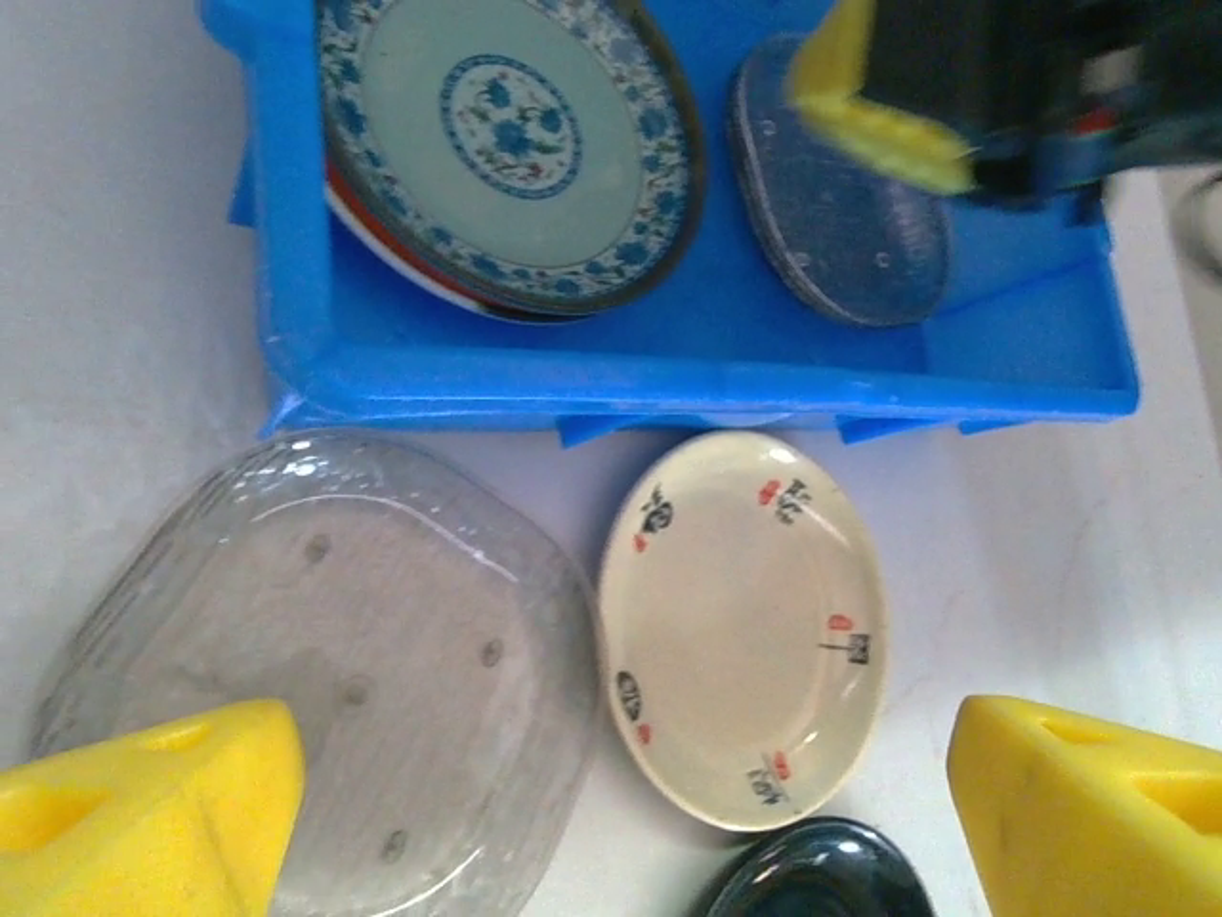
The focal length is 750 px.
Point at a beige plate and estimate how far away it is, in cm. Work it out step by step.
Location: (745, 621)
Endpoints: (742, 432), (742, 831)
Span in the image = 831 − 432 = 399 px
Real span ≈ 15.1 cm
Distance = focal length × real span ÷ span in the image = 750 × 15.1 ÷ 399 = 28.4 cm
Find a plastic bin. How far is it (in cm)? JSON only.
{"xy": [688, 373], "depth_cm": 19.1}
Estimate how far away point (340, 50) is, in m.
0.226
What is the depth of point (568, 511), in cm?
27.7
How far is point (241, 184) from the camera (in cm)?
20.1
